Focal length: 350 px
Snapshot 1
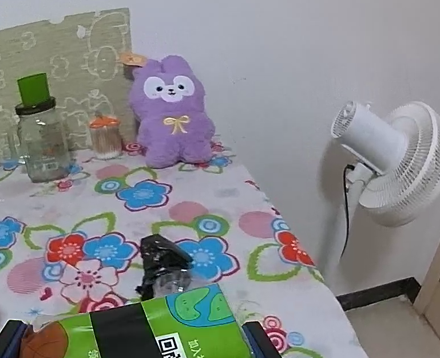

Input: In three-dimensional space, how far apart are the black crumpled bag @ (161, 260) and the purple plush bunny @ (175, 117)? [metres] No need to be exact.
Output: About 0.32 metres.
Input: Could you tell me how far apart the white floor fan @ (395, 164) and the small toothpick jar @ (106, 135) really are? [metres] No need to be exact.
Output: ~0.59 metres
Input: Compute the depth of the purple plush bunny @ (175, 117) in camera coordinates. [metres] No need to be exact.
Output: The depth is 0.60 metres.
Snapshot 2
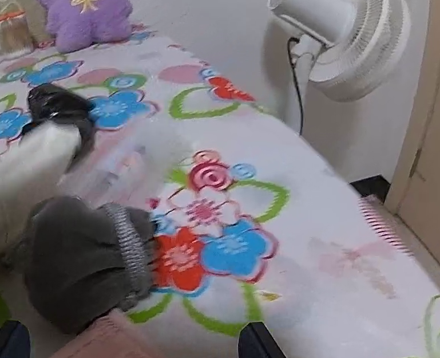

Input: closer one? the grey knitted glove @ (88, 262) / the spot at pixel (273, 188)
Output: Closer: the grey knitted glove @ (88, 262)
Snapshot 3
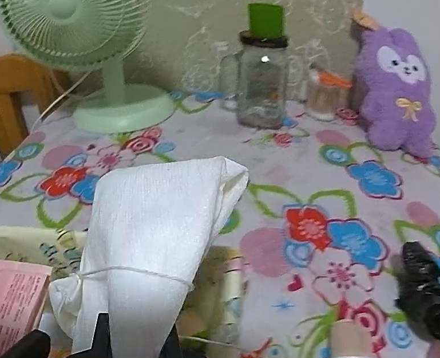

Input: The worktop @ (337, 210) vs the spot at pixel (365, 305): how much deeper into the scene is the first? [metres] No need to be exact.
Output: 0.11 metres.
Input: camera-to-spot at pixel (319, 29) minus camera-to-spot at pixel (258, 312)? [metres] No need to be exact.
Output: By about 0.30 metres.
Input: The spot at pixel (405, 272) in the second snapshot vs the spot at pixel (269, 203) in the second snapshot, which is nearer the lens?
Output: Looks like the spot at pixel (405, 272) in the second snapshot.
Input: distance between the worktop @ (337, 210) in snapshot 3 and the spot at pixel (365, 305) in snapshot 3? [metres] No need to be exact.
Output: Straight line: 0.13 metres.
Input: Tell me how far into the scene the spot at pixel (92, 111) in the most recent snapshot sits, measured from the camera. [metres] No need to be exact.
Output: Roughly 0.54 metres.
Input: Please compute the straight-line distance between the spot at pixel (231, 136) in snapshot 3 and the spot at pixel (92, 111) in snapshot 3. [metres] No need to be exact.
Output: That's roughly 0.23 metres.
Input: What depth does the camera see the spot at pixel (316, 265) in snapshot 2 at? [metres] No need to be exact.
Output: 0.17 metres.
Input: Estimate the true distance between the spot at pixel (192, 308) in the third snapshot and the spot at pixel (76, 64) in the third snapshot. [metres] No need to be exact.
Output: About 0.38 metres.
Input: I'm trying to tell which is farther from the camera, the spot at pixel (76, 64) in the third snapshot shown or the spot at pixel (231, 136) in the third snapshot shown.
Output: The spot at pixel (231, 136) in the third snapshot shown is the more distant one.
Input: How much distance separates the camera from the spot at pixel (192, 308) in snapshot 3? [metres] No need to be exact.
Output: 0.20 metres or so.
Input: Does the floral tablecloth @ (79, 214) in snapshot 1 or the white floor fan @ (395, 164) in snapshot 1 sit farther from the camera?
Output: The white floor fan is farther.
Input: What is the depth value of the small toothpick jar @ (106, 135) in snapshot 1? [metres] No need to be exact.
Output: Maybe 0.63 metres.
